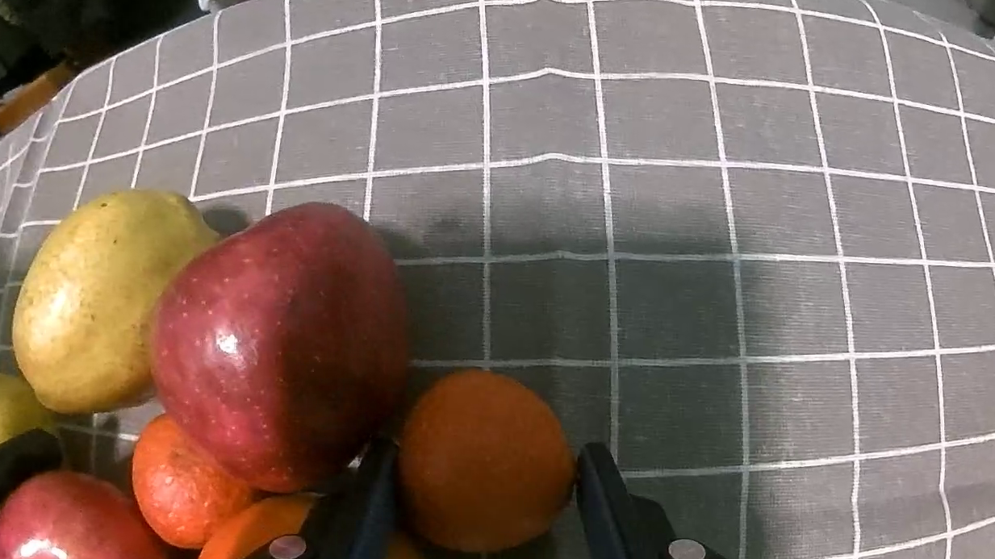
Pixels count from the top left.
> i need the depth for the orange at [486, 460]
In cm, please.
10.2 centimeters
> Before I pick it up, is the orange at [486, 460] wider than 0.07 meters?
no
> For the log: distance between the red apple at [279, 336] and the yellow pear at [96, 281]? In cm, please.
6.8 centimeters
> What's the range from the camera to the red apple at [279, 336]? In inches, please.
3.5 inches
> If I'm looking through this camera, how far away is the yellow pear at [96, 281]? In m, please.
0.103 meters
